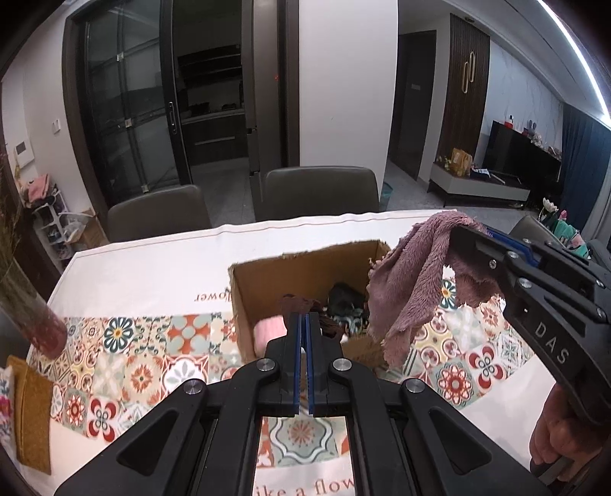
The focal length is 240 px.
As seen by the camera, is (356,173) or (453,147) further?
(453,147)

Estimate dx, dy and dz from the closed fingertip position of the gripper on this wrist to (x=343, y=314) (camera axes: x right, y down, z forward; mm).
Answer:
(60, 47, 210)

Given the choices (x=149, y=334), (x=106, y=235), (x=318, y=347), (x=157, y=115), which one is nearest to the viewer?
(x=318, y=347)

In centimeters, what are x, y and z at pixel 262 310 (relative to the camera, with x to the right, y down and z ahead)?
(-6.7, 8.6, 38.7)

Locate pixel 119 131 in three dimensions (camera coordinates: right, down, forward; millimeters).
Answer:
(-1229, -859, 1036)

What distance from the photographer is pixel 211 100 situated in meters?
2.695

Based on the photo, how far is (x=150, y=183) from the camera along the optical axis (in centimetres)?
137.2

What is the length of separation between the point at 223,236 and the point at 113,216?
16.24 inches

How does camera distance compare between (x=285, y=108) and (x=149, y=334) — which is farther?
(x=285, y=108)

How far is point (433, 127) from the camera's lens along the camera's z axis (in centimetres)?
212.0

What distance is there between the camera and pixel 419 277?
0.142 metres

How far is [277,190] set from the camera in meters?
0.688

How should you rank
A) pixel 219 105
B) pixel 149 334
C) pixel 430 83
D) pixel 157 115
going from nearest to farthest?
pixel 149 334 → pixel 157 115 → pixel 430 83 → pixel 219 105

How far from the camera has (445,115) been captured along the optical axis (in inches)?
72.98

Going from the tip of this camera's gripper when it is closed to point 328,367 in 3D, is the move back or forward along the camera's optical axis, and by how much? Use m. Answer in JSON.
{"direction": "back", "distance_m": 0.053}

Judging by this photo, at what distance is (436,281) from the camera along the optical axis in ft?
0.443

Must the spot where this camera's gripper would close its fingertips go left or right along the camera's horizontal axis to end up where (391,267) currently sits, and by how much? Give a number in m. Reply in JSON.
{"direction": "right", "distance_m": 0.064}

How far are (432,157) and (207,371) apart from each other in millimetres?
2940

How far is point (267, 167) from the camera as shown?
1580mm

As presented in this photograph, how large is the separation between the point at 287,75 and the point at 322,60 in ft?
0.705

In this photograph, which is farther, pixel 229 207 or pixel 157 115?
pixel 229 207

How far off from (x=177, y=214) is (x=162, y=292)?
0.278 metres

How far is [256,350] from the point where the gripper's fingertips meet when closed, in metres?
0.229

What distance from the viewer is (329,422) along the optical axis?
0.287 m

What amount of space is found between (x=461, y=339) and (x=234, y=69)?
367.8cm

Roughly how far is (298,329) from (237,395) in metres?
0.044

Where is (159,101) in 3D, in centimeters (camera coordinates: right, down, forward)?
(-88.3, -97.6, 99.7)
